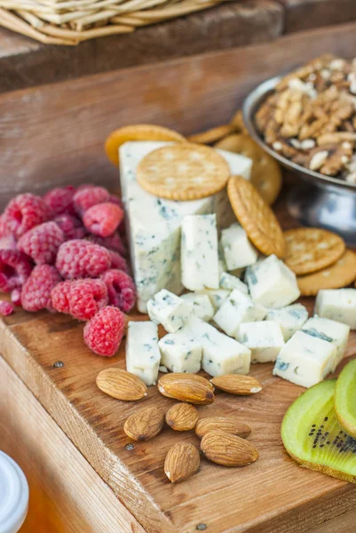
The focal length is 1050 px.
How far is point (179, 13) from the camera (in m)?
0.60
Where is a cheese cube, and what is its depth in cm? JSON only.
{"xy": [200, 252], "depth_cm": 51.9}
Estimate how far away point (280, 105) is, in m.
0.59
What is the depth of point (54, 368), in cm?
48.9
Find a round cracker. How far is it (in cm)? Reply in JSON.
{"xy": [183, 171], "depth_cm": 55.5}
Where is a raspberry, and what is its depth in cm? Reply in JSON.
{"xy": [82, 259], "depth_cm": 51.2}
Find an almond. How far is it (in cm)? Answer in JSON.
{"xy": [227, 449], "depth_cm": 44.2}
